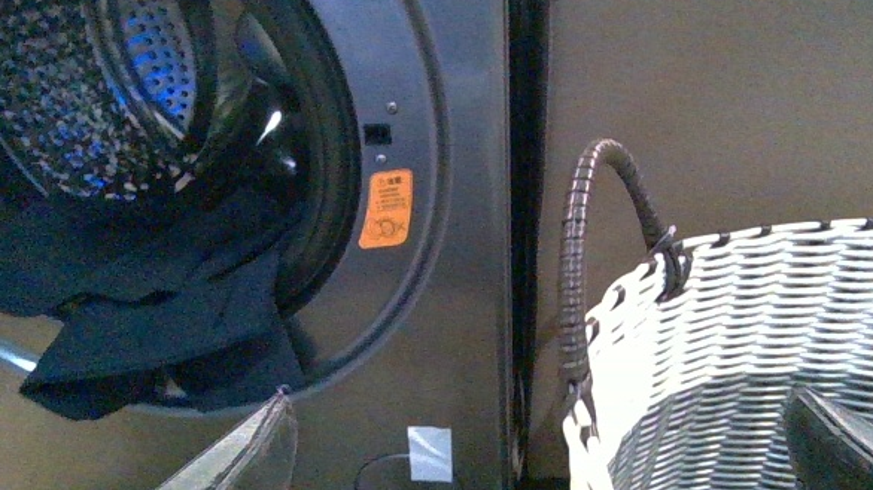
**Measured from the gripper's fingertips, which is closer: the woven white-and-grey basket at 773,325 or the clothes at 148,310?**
woven white-and-grey basket

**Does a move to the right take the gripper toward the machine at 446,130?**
nope

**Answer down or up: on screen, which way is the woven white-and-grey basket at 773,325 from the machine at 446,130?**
down

